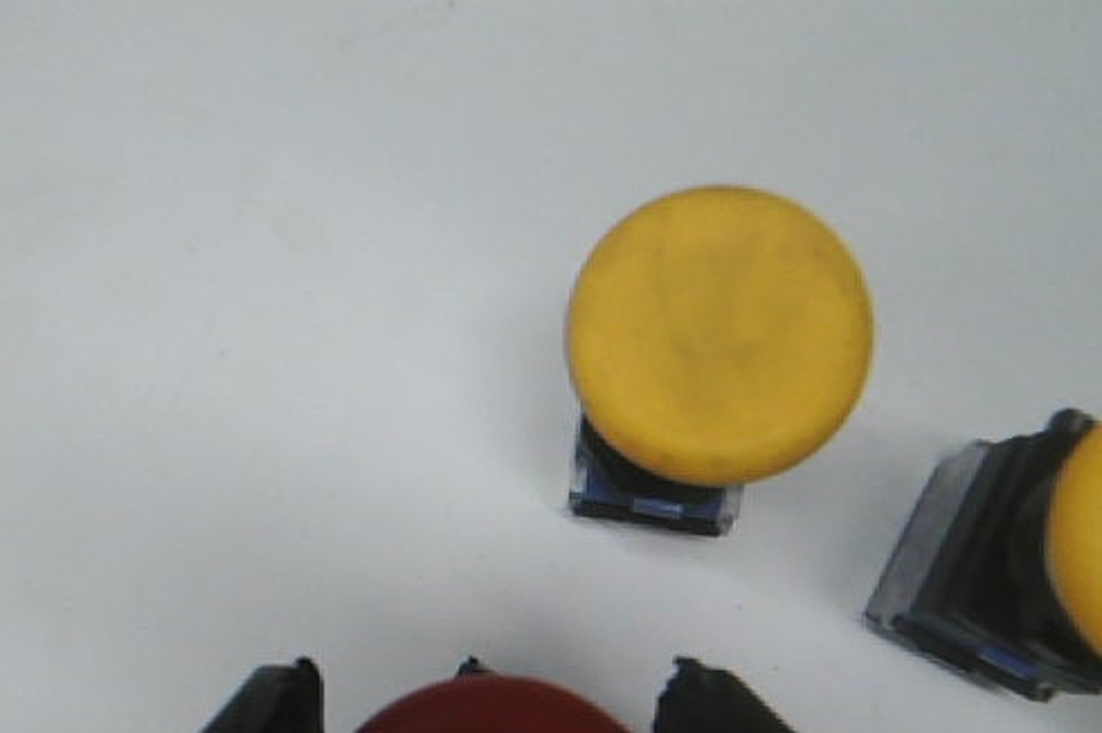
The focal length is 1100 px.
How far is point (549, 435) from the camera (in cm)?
21.3
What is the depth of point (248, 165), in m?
0.22
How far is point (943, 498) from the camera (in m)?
0.20
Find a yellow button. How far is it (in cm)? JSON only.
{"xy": [718, 336], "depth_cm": 13.7}
